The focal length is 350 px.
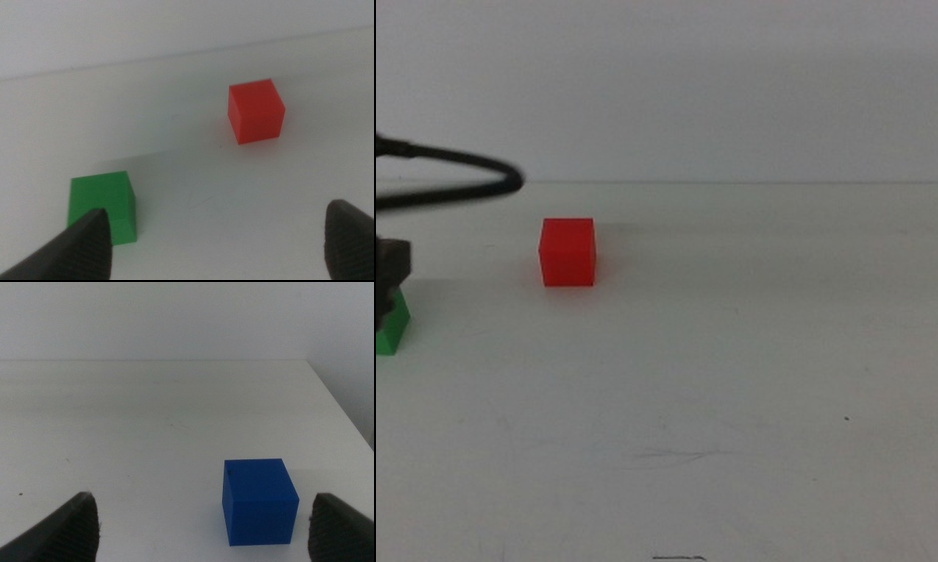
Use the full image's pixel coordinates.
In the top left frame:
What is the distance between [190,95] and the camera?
0.48 meters

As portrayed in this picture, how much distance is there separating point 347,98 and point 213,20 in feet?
0.69

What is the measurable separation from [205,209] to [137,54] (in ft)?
0.85

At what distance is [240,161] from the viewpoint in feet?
1.34

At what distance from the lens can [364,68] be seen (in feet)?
1.59

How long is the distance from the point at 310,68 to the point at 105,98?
11.47 inches

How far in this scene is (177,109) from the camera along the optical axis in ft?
1.53

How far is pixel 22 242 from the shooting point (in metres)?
0.36

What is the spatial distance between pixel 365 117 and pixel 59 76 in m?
0.42

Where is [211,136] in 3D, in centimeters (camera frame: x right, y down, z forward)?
(3.0, -0.4, 43.4)

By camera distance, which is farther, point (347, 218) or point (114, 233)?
point (114, 233)

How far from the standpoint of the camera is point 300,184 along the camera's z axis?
38.0 cm

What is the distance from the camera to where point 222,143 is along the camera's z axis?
1.401 feet

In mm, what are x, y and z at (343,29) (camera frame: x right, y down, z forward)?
(242, -172, 533)

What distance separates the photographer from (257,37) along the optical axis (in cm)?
52.3

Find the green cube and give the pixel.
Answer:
[102, 204]

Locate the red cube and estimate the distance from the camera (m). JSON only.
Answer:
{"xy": [256, 111], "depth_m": 0.385}

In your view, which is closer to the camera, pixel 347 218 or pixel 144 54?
pixel 347 218
